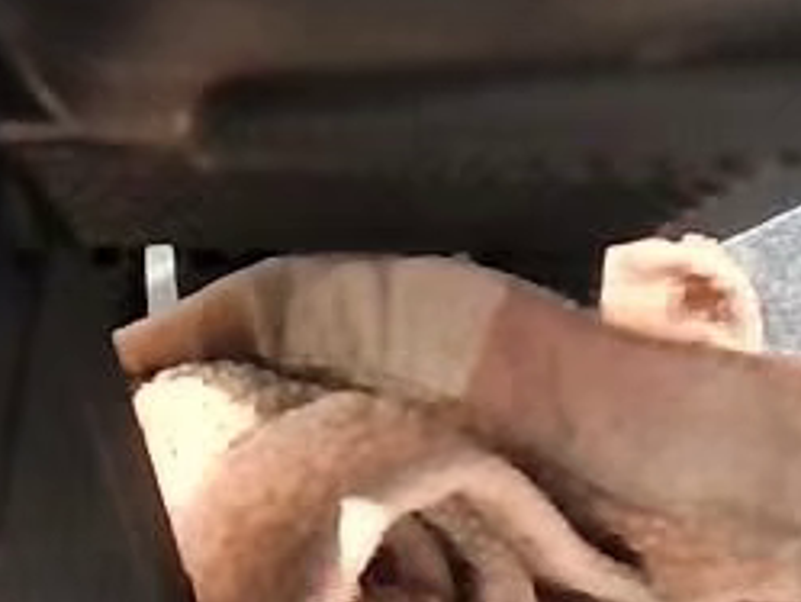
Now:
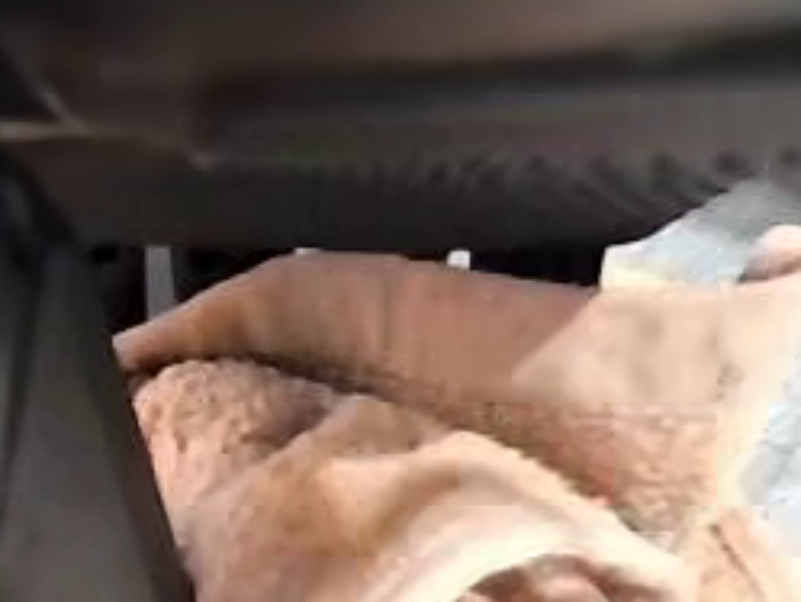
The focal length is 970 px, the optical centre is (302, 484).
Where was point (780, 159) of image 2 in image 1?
on the gripper
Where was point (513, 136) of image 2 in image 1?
on the gripper
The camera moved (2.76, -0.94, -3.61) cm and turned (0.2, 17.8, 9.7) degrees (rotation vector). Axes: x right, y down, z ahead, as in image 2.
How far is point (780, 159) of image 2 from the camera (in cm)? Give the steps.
In image 1: it moves with the camera, so can't triangulate
Depth ≈ 6.2 cm
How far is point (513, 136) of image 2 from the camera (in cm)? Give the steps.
In image 1: it moves with the camera, so can't triangulate
Depth ≈ 6.0 cm
